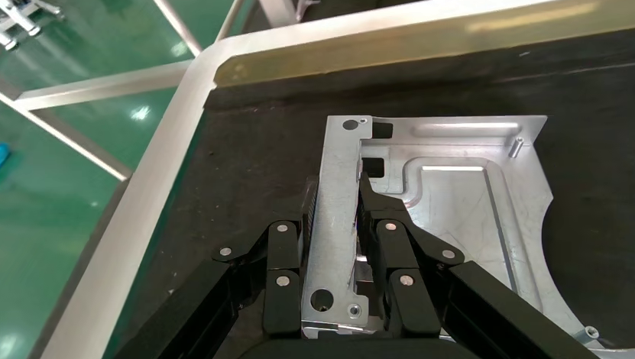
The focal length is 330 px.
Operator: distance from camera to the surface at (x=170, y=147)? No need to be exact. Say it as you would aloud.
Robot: Three hundred thirty-seven millimetres.
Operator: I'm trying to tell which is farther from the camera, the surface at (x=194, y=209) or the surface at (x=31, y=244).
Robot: The surface at (x=31, y=244).
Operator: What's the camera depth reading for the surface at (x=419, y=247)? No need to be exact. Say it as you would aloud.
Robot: One hundred eleven millimetres.
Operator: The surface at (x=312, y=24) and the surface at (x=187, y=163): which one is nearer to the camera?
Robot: The surface at (x=187, y=163).
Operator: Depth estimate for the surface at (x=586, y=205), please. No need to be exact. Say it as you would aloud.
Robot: One hundred sixty-seven millimetres.
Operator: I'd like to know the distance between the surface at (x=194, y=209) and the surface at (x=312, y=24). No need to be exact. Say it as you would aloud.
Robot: Two hundred fifty-seven millimetres.
